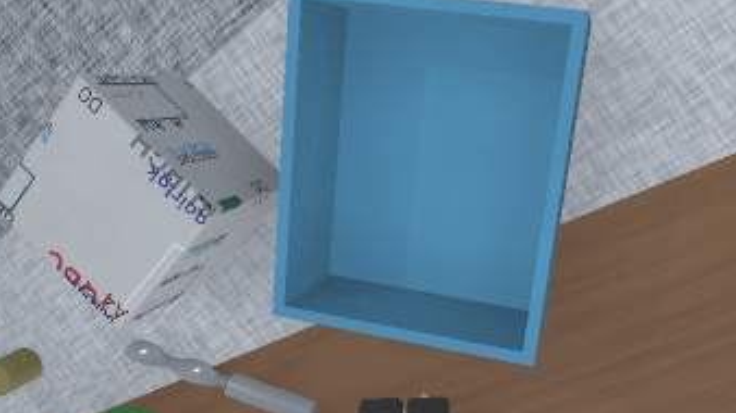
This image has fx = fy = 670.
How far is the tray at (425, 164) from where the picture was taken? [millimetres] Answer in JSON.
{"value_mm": 289}
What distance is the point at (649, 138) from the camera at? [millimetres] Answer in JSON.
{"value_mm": 259}
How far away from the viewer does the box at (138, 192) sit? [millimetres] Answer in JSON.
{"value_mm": 265}
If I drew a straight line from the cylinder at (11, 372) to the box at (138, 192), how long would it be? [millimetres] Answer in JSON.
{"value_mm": 167}
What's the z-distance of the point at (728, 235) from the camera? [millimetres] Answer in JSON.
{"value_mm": 255}
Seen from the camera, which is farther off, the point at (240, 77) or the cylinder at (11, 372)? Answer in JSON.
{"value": "cylinder at (11, 372)"}
